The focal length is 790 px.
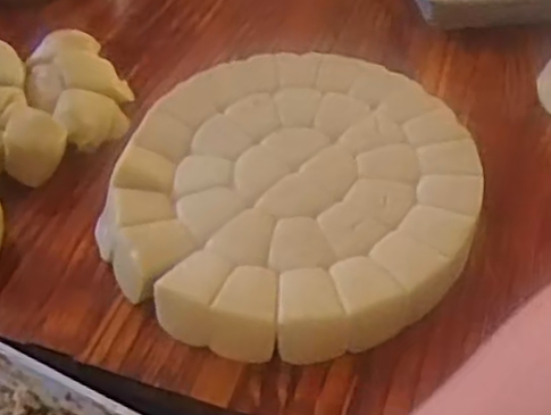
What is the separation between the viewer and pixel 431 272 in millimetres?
602

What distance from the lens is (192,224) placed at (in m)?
0.65

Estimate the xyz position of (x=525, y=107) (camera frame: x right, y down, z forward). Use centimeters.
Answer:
(25.1, -10.0, 79.5)

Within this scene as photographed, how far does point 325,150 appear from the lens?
0.70 meters

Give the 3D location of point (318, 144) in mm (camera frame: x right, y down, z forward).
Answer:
(39, -56, 709)

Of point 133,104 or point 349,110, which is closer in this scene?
point 349,110

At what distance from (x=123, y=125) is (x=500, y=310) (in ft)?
1.31

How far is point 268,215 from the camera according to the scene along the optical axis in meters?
0.65

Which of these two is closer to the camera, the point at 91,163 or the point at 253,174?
the point at 253,174

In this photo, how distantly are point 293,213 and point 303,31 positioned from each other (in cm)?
37.5

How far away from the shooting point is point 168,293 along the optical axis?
604 millimetres

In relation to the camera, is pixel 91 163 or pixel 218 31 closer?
pixel 91 163

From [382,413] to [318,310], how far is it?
0.291 ft

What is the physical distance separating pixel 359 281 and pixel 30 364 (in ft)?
0.83

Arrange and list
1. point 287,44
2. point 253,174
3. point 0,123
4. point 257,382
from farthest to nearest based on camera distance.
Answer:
point 287,44 → point 0,123 → point 253,174 → point 257,382

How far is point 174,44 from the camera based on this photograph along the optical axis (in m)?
0.95

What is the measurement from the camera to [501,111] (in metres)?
0.79

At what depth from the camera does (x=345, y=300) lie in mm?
583

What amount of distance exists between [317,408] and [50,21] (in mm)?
628

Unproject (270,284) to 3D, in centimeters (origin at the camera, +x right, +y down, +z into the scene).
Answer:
(-0.3, 5.9, 60.6)

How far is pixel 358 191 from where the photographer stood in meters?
0.66

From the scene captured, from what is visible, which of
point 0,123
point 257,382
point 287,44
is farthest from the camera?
point 287,44

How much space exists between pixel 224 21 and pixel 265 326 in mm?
499
